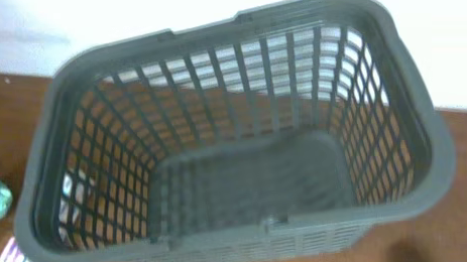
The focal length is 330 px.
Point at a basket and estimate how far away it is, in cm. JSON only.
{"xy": [243, 137], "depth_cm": 61.8}
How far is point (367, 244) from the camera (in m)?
0.531
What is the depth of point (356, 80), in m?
0.455
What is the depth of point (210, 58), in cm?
46.6
